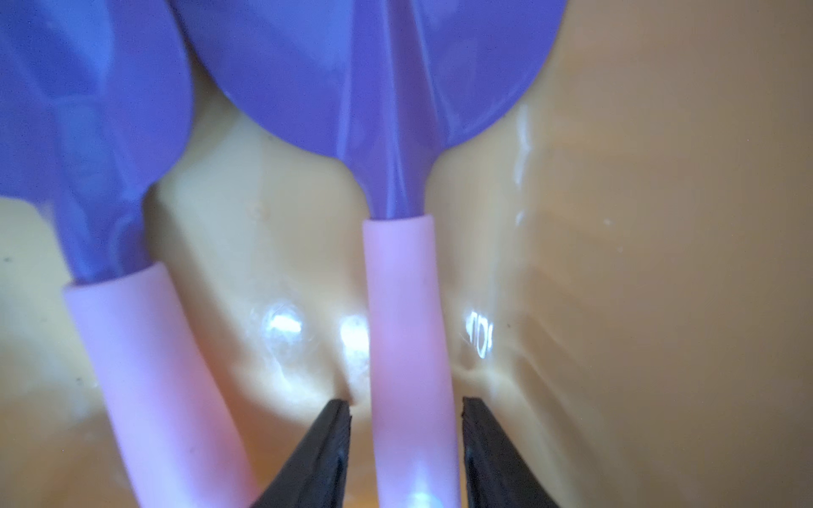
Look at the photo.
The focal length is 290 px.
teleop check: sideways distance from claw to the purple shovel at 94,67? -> left: 5.9 cm
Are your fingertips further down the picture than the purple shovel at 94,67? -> yes
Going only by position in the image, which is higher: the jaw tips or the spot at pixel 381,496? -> the jaw tips
